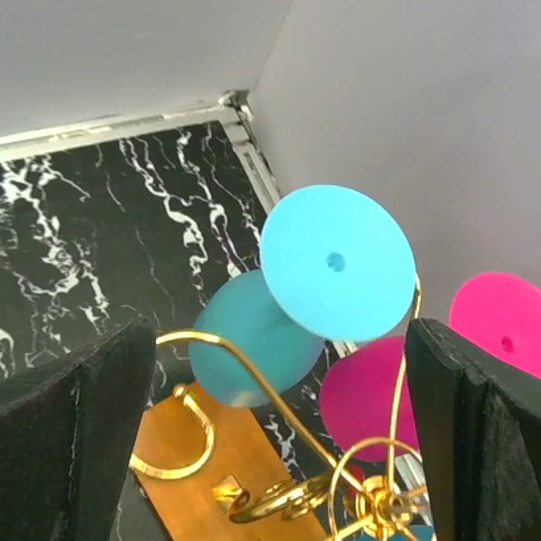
Relative to where the hand is now, is the curled gold hook @ 181,392 left or right? left
Give the depth of the curled gold hook @ 181,392 relative to the camera. A rough figure will do. Write numbers in words. four hundred ninety-seven millimetres
